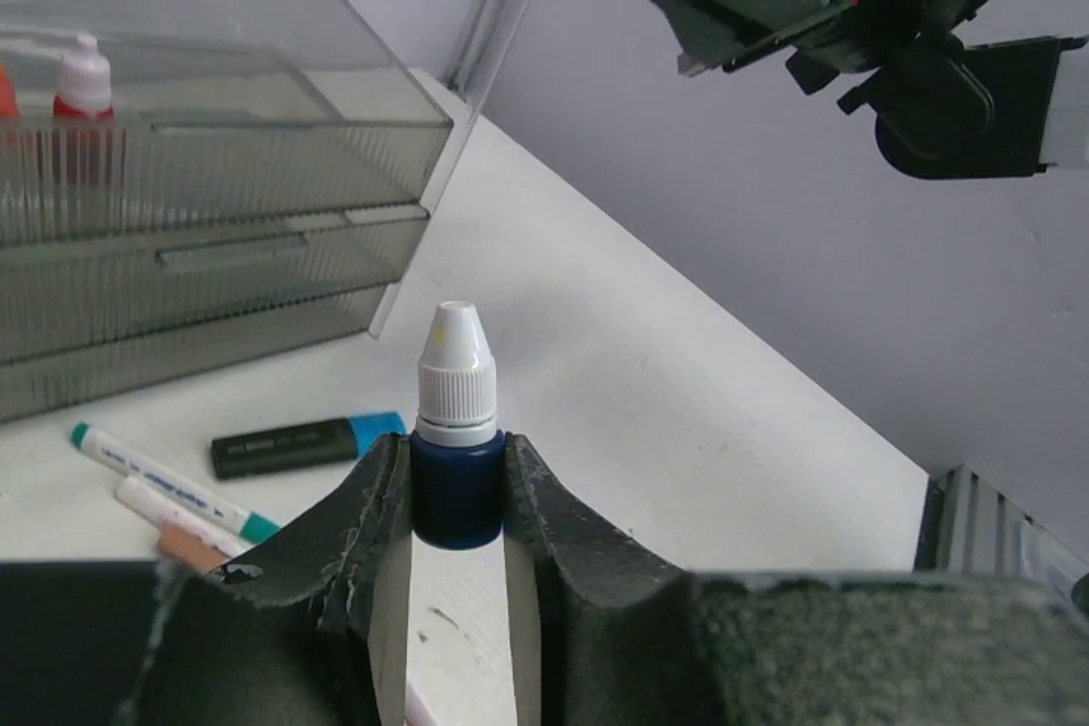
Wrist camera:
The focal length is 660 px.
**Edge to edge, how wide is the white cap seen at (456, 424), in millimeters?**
15 mm

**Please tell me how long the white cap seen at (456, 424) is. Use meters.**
0.028 m

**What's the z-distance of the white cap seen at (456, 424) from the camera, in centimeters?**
12.8 cm

